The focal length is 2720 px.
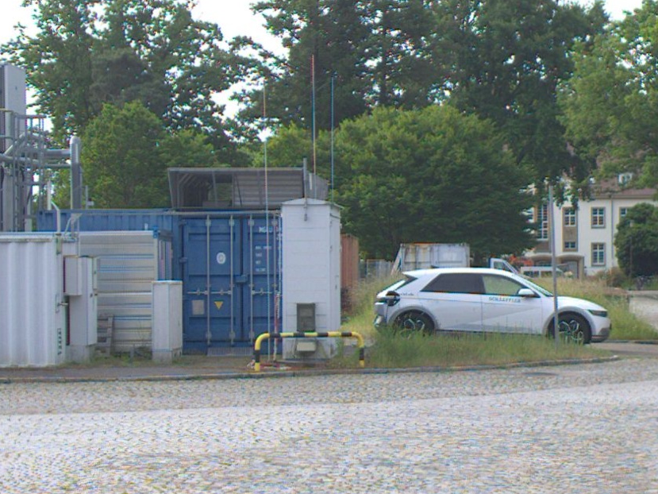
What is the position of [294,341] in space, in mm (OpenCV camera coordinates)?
(-607, 1657, 48285)

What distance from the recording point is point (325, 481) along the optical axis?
814 inches

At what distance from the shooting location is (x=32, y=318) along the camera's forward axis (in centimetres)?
4257

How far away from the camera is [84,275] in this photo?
42896mm

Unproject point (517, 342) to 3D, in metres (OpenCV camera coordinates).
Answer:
(3.32, 1.68, 47.79)

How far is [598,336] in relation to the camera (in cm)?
4881

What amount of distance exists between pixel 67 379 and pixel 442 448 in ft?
55.2

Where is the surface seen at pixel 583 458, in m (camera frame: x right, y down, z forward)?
(2.20, 1.81, 23.46)

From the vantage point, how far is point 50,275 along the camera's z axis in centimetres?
4253

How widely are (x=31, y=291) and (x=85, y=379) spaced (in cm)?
227

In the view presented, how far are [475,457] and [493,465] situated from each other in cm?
89

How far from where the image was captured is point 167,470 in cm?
2141

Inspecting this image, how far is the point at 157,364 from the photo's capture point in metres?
43.4

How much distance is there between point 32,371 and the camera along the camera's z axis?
4178 centimetres

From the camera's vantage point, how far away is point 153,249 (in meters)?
46.2
